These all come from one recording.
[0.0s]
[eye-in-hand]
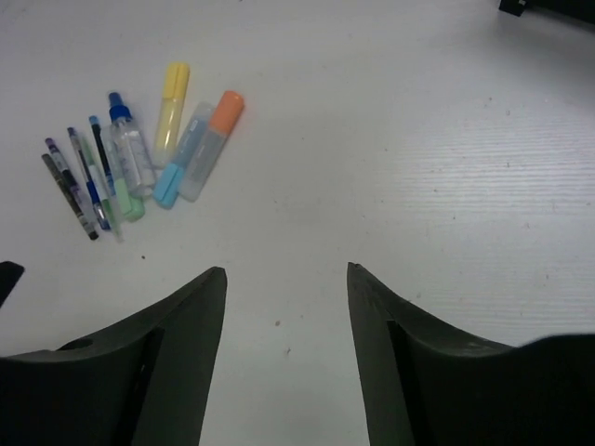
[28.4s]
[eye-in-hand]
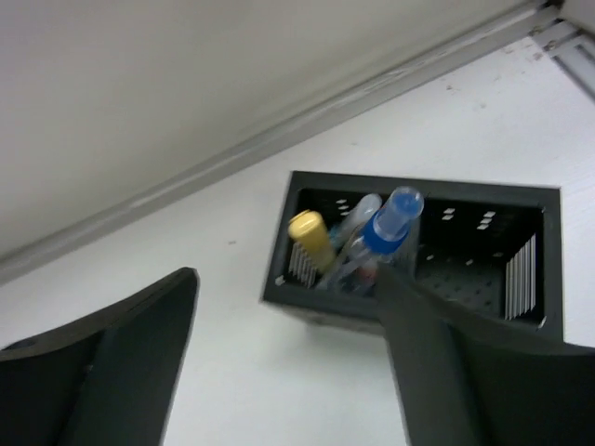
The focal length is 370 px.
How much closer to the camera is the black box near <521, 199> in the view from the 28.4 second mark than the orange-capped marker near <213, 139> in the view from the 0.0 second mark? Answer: 15.0 centimeters
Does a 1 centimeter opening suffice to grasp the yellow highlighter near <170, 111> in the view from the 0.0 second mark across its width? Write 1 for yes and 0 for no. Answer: 0
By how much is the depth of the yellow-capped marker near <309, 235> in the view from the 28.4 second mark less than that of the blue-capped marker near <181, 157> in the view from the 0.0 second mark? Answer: 12.2 centimeters
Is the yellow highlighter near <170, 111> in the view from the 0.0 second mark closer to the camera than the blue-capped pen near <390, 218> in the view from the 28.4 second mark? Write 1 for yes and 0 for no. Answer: 0
